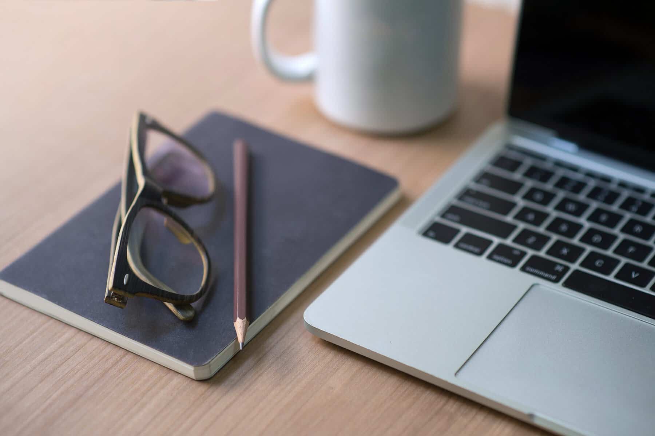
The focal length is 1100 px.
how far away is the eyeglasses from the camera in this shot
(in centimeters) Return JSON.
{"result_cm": 55.7}
